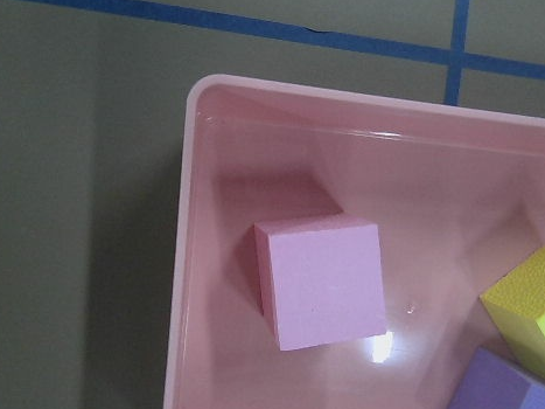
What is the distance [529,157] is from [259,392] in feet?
0.793

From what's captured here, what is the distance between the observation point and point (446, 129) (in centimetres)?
29.9

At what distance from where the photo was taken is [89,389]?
34.1 cm

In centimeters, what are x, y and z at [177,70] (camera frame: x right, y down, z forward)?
(-5.7, -8.1, 33.2)

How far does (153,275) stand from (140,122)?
95 millimetres

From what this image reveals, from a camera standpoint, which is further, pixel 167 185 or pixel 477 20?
pixel 477 20

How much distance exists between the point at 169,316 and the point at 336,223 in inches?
4.86

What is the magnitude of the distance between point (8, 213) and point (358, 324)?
0.704ft

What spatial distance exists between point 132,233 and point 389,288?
0.172 meters

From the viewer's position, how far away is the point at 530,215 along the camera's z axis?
37.5cm

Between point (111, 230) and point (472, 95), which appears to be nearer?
point (111, 230)

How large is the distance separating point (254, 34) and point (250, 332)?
18.8 cm

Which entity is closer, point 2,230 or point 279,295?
point 279,295

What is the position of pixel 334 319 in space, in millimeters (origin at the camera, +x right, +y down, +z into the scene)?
(34, 63, 294)

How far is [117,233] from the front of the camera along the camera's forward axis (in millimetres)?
334

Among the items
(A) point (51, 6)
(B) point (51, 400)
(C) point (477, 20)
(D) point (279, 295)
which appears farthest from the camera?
(C) point (477, 20)

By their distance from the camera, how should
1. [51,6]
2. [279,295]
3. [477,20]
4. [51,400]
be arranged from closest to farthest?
[279,295]
[51,6]
[51,400]
[477,20]

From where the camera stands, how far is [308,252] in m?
0.289

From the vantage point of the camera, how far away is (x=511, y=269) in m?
0.376

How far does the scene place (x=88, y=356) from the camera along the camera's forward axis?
1.111 feet

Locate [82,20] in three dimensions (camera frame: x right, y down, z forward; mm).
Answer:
(-111, -108, 321)

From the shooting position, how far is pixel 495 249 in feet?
1.223

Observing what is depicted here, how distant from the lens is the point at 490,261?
37.3 centimetres
